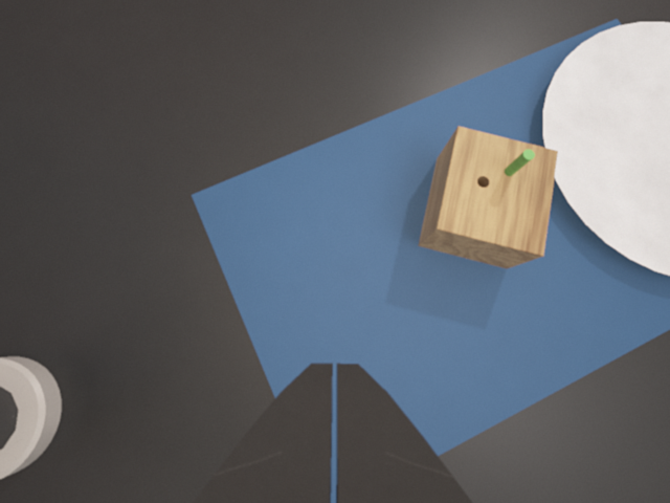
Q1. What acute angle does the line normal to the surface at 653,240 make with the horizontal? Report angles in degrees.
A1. 79

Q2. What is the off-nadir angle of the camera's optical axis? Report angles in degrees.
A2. 12

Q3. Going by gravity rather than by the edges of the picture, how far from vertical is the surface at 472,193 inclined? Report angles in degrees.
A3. 90

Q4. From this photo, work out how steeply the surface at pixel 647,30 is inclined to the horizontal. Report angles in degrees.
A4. 11

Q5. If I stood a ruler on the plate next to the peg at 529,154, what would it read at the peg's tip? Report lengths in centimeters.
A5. 3

